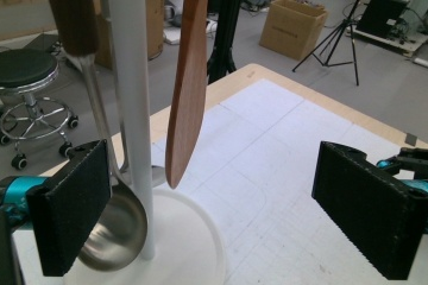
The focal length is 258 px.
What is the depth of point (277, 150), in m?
0.518
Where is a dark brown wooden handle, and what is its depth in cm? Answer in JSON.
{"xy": [76, 26], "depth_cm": 11.1}
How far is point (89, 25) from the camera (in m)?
0.114
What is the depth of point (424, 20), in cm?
268.5
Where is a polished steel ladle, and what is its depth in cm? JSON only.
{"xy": [114, 229], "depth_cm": 21.7}
